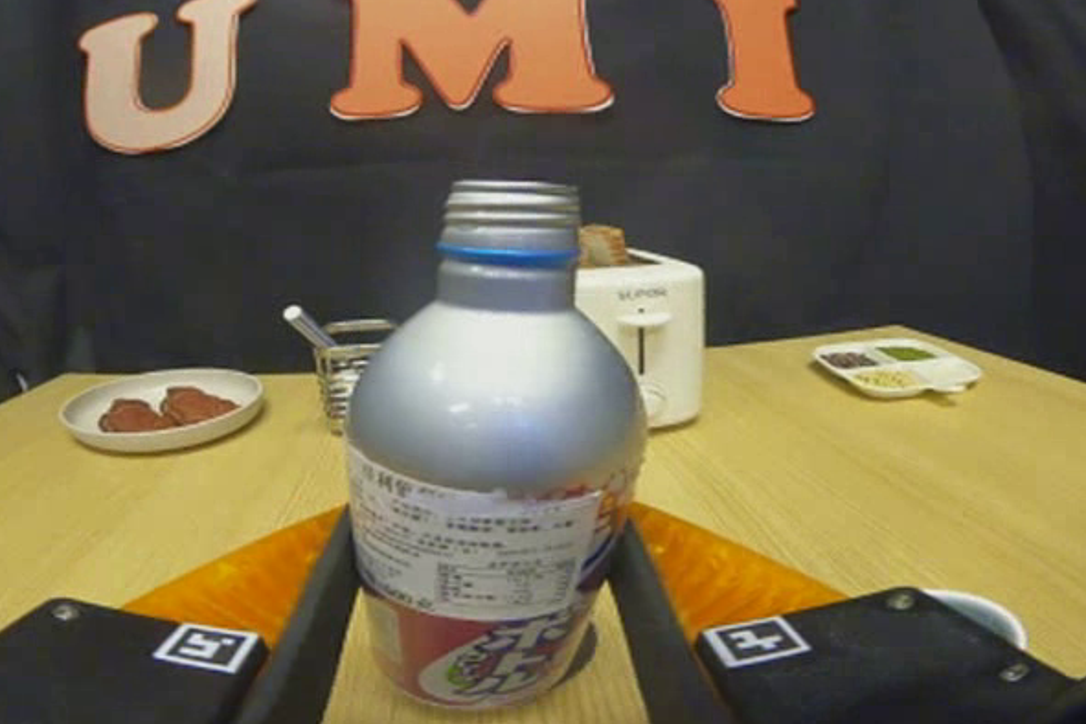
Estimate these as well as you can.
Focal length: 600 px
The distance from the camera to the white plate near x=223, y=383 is 0.62 m.
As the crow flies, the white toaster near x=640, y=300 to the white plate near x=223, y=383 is 0.45 m.
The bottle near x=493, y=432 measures 0.06 m across.
